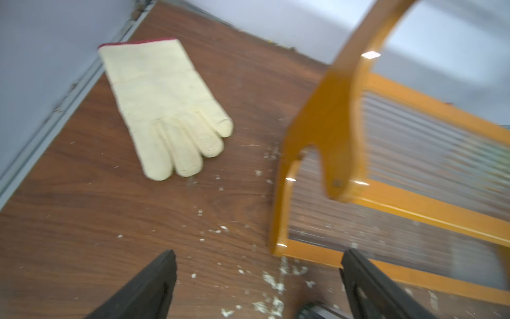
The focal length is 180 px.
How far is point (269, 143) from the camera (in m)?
0.320
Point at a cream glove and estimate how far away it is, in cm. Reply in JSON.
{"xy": [165, 110], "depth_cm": 27.5}
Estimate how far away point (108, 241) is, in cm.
21.1
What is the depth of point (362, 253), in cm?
28.3
